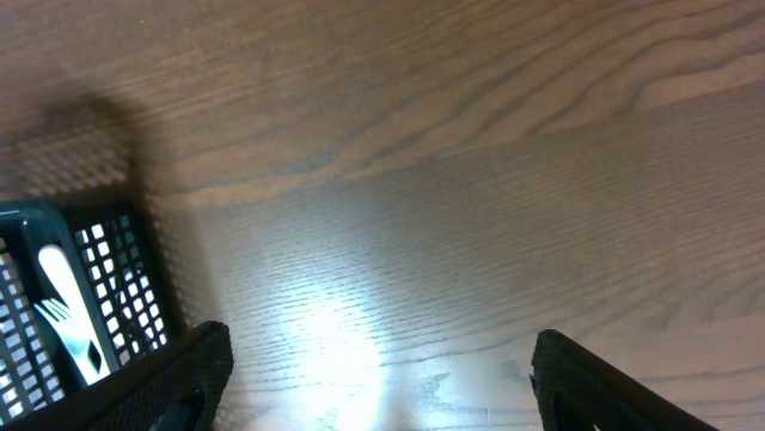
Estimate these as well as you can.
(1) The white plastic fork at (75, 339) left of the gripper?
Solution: Yes.
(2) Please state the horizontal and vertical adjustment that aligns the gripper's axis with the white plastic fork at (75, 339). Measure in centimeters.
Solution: The gripper should go 25.8 centimeters to the left and 16.0 centimeters down.
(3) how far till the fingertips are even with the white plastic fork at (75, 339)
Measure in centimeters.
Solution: 17.8 centimeters in the pointing direction.
